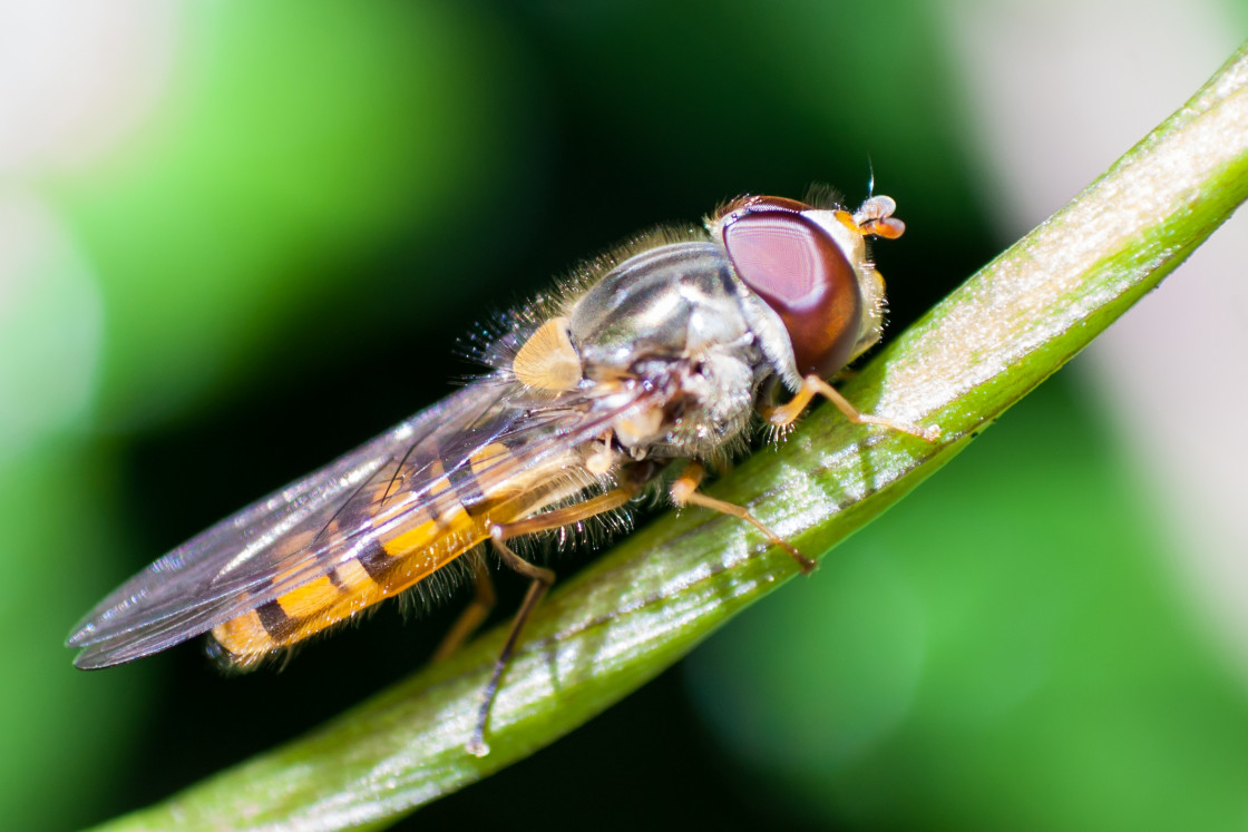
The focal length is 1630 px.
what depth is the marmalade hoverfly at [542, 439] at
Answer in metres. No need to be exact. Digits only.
0.02
